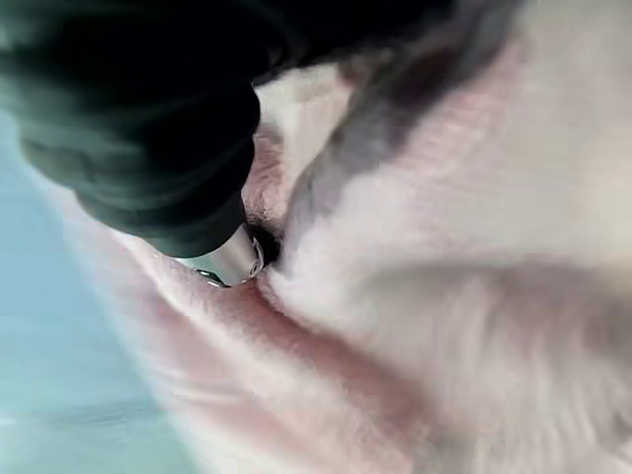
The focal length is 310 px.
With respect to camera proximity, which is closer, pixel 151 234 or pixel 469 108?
pixel 151 234

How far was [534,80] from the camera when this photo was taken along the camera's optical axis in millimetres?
106

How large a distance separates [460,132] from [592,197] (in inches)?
2.19

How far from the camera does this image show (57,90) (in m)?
0.045

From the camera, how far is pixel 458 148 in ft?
0.374

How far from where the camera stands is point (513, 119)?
110 millimetres

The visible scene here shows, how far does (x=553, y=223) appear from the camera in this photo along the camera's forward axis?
4.72 inches

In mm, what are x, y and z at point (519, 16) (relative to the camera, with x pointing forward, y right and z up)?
(117, 83, 89)

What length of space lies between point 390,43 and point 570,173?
0.083 meters

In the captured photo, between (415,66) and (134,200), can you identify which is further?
(415,66)

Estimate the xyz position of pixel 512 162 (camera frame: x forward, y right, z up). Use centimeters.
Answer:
(11.5, 7.8, 3.3)

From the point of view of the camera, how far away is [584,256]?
11.6 centimetres

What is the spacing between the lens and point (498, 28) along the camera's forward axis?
0.311 ft

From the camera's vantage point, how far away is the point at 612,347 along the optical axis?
0.322 ft

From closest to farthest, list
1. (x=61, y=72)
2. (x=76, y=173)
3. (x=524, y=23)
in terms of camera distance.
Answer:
(x=61, y=72)
(x=76, y=173)
(x=524, y=23)

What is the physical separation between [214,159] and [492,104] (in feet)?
0.323

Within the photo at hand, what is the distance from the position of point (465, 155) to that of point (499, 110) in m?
0.017

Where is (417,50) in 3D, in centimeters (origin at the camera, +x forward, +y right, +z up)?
(10.7, 4.0, 6.9)

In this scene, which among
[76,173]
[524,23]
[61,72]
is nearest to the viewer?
[61,72]

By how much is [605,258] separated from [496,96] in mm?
69

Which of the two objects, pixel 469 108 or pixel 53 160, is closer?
pixel 53 160

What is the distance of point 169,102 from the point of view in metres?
0.053

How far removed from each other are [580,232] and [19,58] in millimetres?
162
